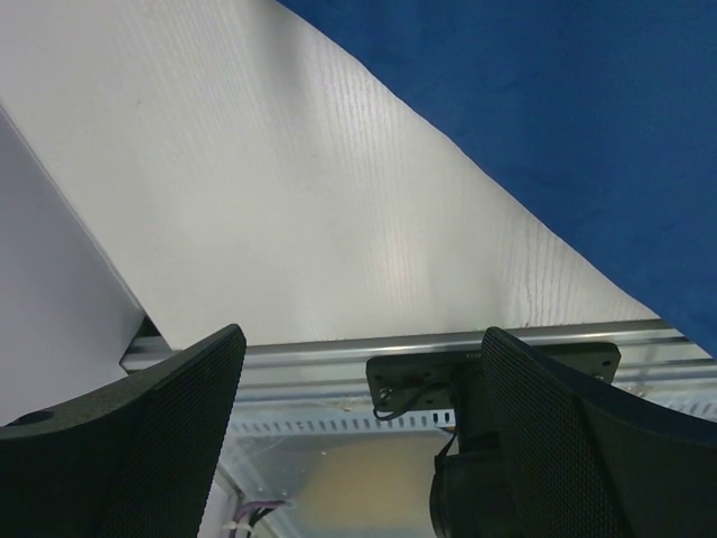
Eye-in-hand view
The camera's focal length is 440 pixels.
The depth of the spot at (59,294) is 31.0 cm.
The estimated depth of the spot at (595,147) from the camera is 22.9 cm.
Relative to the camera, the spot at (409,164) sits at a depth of 24.5 cm.
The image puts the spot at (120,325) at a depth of 37.3 cm.
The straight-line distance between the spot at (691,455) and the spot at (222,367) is 11.0 cm.
